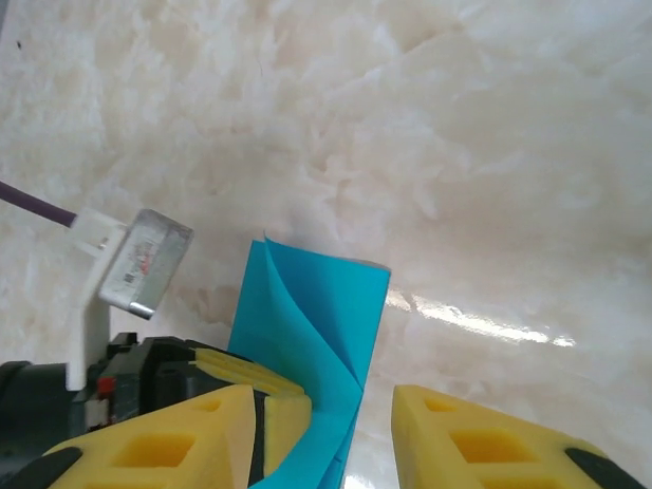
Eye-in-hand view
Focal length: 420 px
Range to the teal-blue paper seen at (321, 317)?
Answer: 224 mm
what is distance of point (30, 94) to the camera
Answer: 459 mm
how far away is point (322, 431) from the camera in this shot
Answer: 213 mm
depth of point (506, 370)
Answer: 175 mm
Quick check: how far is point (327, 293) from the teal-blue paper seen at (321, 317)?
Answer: 13 mm
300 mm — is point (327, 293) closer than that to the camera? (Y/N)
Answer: Y
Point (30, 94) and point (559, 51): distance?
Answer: 523 mm
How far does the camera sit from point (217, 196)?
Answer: 278 mm
